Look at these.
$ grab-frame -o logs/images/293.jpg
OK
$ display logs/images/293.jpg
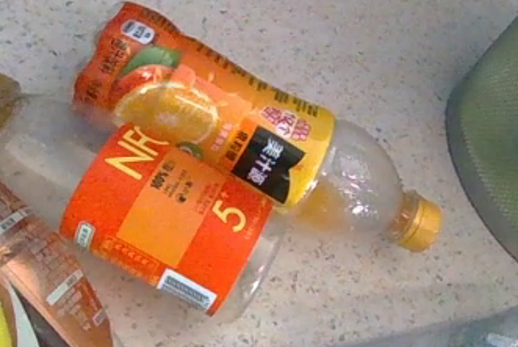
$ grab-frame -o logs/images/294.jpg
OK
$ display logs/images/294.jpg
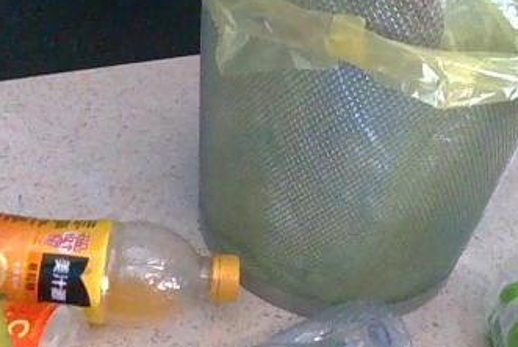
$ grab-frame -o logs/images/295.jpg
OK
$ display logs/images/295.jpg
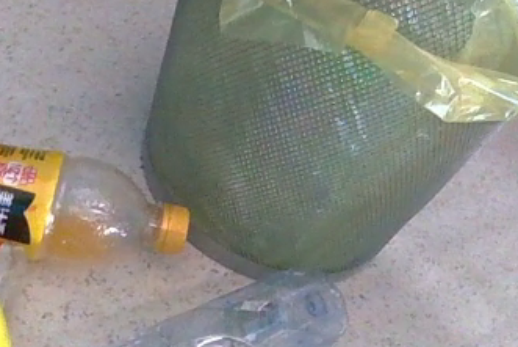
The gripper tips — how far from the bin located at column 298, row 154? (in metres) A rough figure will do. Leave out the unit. 0.25
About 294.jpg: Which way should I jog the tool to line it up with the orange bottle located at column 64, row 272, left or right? left
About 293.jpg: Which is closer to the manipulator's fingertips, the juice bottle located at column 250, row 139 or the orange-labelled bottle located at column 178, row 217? orange-labelled bottle
